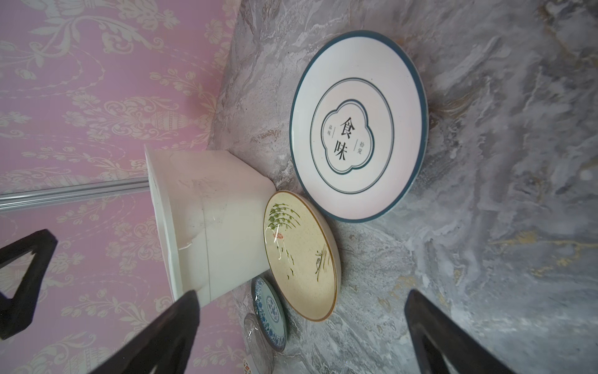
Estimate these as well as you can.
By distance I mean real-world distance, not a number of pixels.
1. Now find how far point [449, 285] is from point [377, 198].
3.5 in
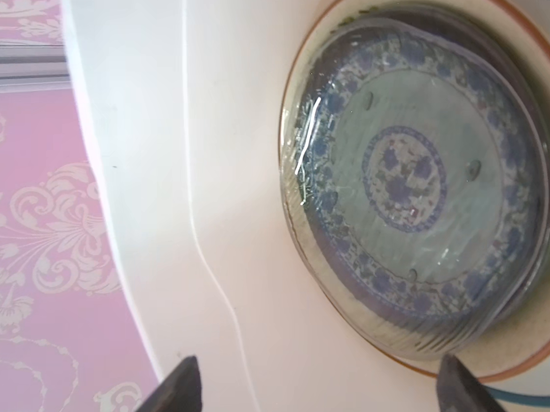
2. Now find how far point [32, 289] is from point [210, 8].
16.3 in
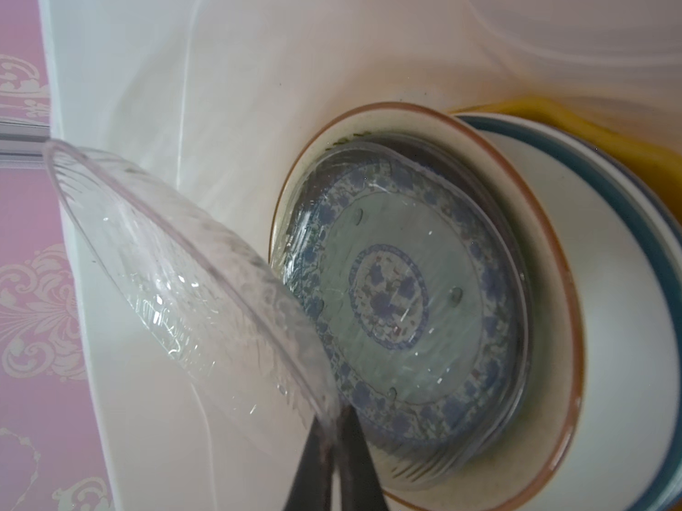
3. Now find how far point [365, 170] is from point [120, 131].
4.6 in
